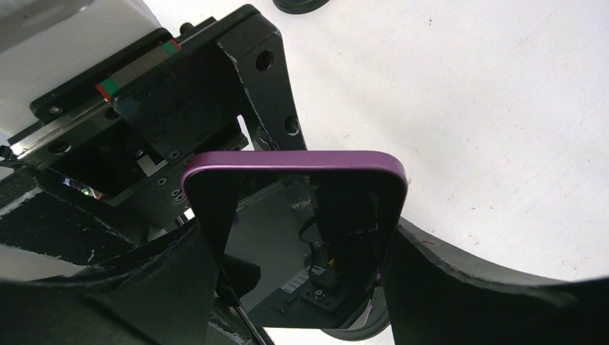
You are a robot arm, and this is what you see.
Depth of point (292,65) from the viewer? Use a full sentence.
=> Point (292,65) is at a depth of 43.6 centimetres.
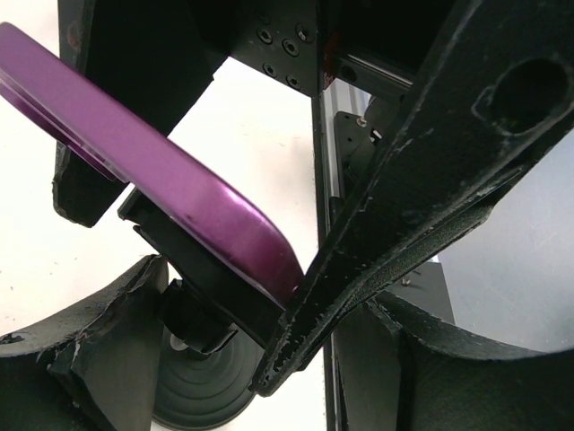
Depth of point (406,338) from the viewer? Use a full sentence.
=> Point (406,338) is at a depth of 7.7 centimetres.
